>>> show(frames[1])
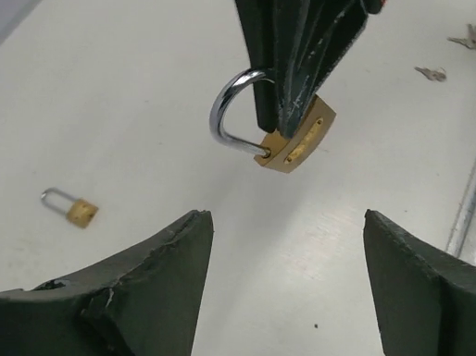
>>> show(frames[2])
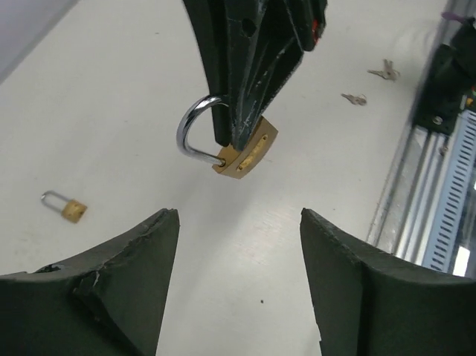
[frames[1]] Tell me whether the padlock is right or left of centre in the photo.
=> Left.
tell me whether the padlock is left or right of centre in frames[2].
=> Left.
